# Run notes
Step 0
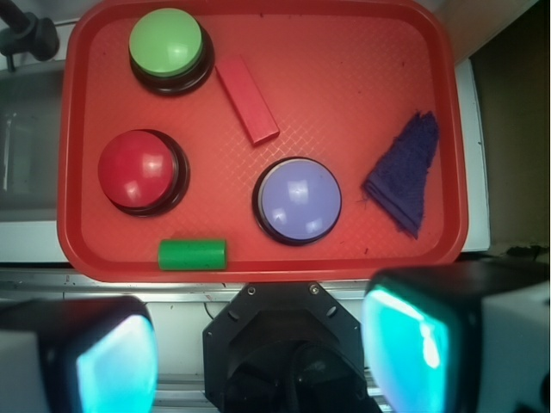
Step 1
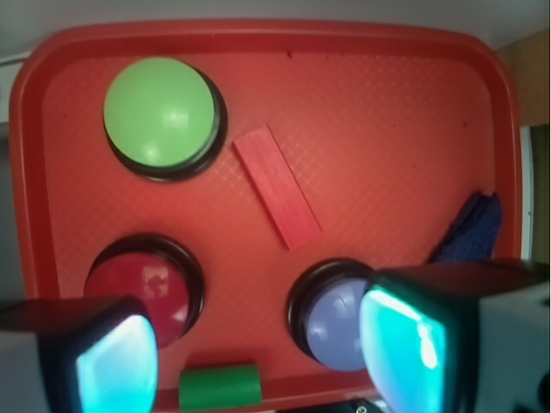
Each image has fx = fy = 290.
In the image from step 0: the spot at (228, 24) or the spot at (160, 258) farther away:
the spot at (228, 24)
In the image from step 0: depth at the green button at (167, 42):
25.4 centimeters
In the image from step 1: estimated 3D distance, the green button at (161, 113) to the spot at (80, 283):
14.2 centimeters
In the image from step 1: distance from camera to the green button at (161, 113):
17.2 centimeters
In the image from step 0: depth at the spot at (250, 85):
27.3 centimeters
